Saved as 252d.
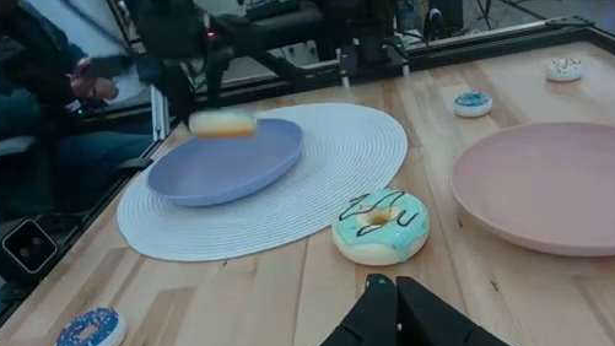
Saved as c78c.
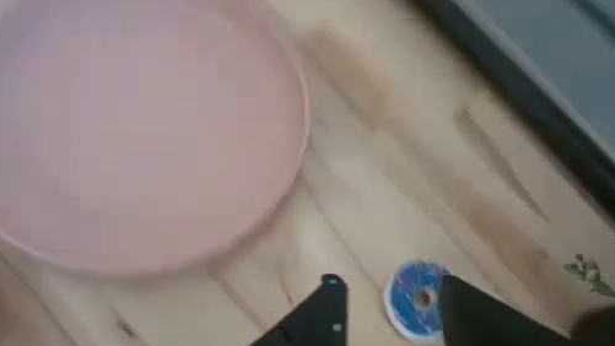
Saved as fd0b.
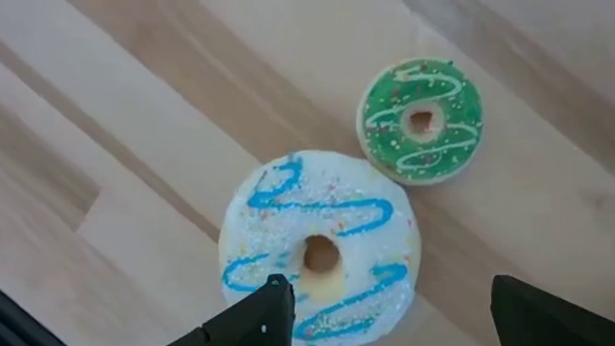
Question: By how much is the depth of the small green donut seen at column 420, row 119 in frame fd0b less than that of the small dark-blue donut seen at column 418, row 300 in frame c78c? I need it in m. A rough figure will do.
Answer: 0.10

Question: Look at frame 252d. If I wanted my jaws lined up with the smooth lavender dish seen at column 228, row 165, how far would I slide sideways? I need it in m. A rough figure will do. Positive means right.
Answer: -0.17

